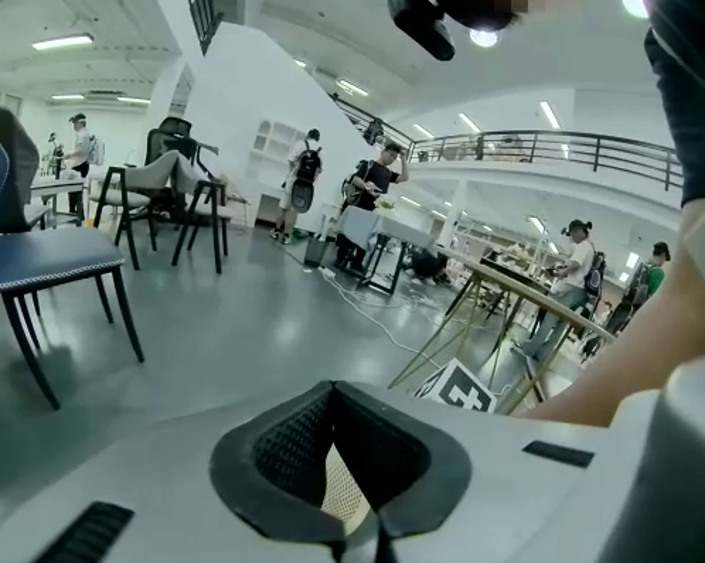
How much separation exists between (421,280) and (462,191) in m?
3.022

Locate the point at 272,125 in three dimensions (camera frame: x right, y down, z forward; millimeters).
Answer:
(-1525, -3111, 3506)

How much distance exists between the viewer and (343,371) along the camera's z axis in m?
1.072

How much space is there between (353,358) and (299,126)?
15.159ft

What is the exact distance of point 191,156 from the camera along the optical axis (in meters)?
1.859

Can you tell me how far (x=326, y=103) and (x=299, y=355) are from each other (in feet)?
16.839

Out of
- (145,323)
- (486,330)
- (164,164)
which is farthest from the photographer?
(486,330)

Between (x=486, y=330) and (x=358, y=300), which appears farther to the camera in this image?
(x=486, y=330)

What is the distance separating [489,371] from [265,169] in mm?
4766

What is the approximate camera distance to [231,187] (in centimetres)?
356.9

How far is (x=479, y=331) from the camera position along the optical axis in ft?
8.698

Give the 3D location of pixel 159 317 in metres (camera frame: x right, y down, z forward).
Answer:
(-0.989, 0.190, 0.853)

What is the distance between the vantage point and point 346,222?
2521 mm

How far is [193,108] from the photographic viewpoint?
272.4 centimetres

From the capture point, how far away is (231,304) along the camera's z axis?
1237 millimetres

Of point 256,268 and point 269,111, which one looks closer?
point 256,268

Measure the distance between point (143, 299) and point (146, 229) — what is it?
1.613 meters

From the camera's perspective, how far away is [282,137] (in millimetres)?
3712

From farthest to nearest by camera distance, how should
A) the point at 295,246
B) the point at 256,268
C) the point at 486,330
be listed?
the point at 295,246 → the point at 486,330 → the point at 256,268

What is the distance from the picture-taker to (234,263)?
1865 millimetres

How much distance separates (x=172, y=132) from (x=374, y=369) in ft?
9.007

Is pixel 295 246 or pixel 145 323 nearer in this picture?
pixel 145 323

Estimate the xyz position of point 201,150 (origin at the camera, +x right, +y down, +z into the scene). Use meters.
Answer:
(-2.076, -1.857, 2.310)
